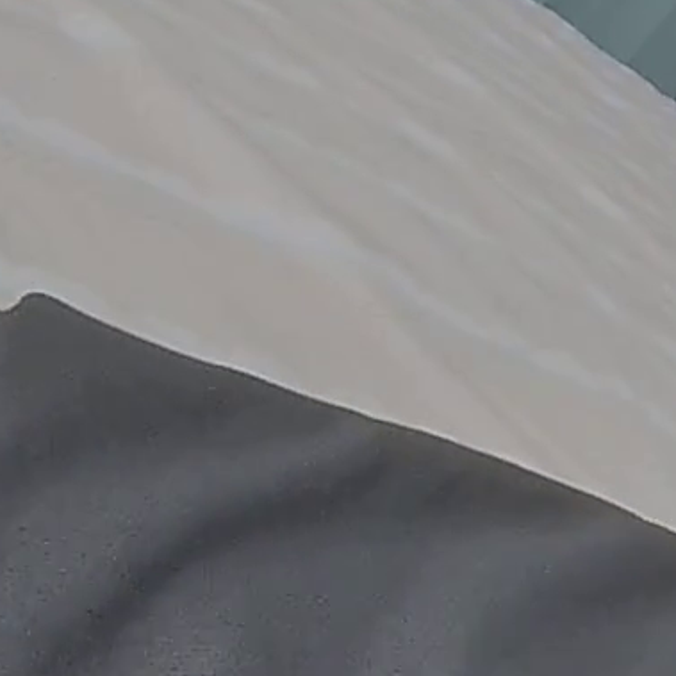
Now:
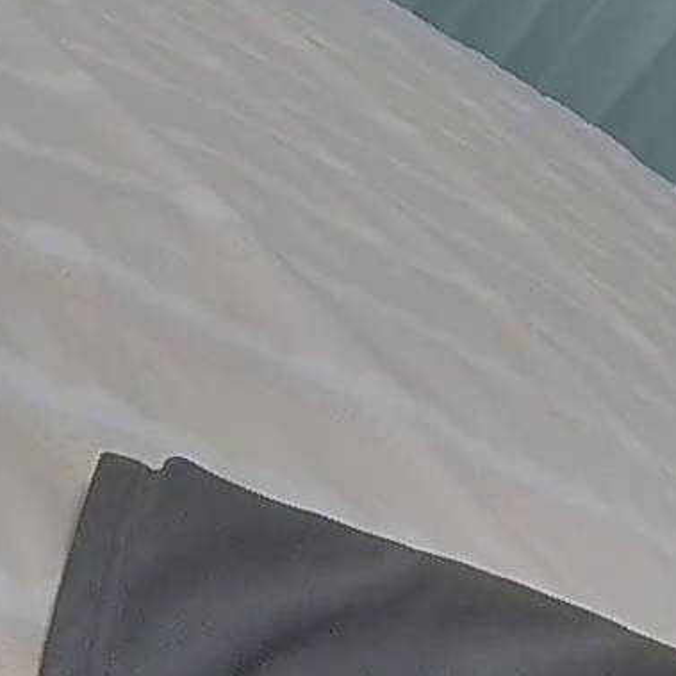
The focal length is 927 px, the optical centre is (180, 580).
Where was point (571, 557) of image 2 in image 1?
[560, 433]
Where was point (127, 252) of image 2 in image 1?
out of view
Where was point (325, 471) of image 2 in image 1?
[252, 327]
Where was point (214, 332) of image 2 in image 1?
[105, 165]
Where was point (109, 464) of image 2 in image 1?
out of view
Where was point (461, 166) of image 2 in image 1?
[399, 22]
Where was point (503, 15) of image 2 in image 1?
out of view
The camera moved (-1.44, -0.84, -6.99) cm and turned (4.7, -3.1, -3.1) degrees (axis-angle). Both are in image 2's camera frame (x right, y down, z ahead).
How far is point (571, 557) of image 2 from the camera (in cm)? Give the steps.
In image 1: (560, 433)
Lens distortion: too large to triangulate
Depth ≈ 36.3 cm
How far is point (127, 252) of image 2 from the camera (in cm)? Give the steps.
In image 1: out of view, so can't triangulate
Depth ≈ 34.1 cm
